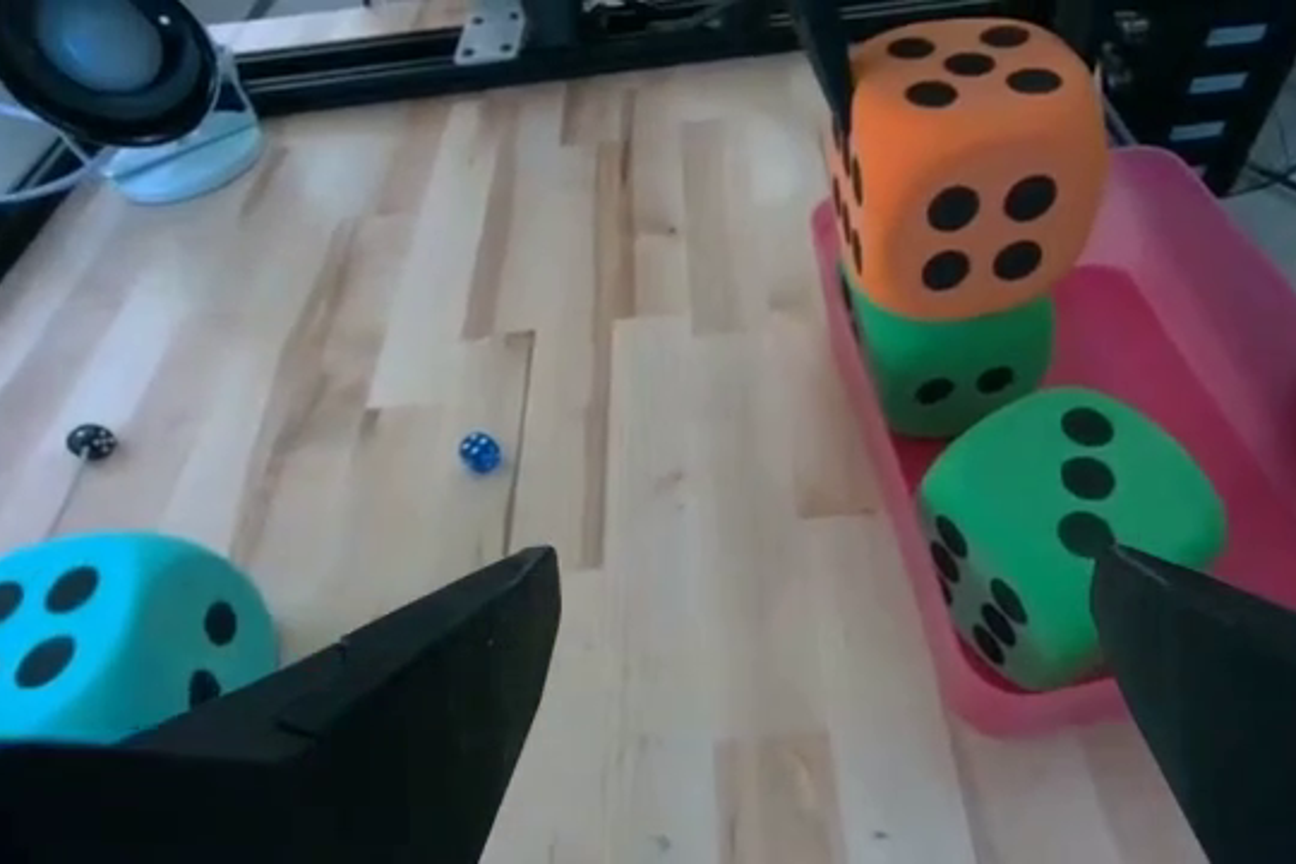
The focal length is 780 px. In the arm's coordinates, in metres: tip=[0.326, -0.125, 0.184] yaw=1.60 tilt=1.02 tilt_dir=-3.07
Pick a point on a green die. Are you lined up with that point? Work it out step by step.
Green die: pixel (951, 361)
Spot straight below the gripper: (828, 851)
Gap right in the image ≈ 0.060 m
Gap up in the image ≈ 0.171 m
Image right, in the arm's axes = (cos(yaw), sin(yaw)) = (cos(1.60), sin(1.60)) = (-0.029, 1.000)
Image up, in the arm's axes = (-sin(yaw), cos(yaw)) = (-1.000, -0.029)
Move = gap right × image right + gap up × image up = 0.060 × (-0.029, 1.000) + 0.171 × (-1.000, -0.029) = (-0.173, 0.055) m
New position = tip + move = (0.326, -0.125) + (-0.173, 0.055) = (0.153, -0.070) m
Distance to move = √((-0.173)² + 0.055²) = 0.182 m
Lined up (within 0.02 m)? 0.182 ≥ 0.02, so no
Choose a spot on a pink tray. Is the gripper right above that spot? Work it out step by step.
Pink tray: pixel (1234, 382)
Spot straight below the gripper: (828, 851)
Gap right in the image ≈ 0.199 m
Gap up in the image ≈ 0.190 m
Image right, in the arm's axes = (cos(yaw), sin(yaw)) = (cos(1.60), sin(1.60)) = (-0.029, 1.000)
Image up, in the arm's axes = (-sin(yaw), cos(yaw)) = (-1.000, -0.029)
Move = gap right × image right + gap up × image up = 0.199 × (-0.029, 1.000) + 0.190 × (-1.000, -0.029) = (-0.196, 0.193) m
New position = tip + move = (0.326, -0.125) + (-0.196, 0.193) = (0.130, 0.068) m
Distance to move = √((-0.196)² + 0.193²) = 0.275 m
Lined up (within 0.02 m)? 0.275 ≥ 0.02, so no
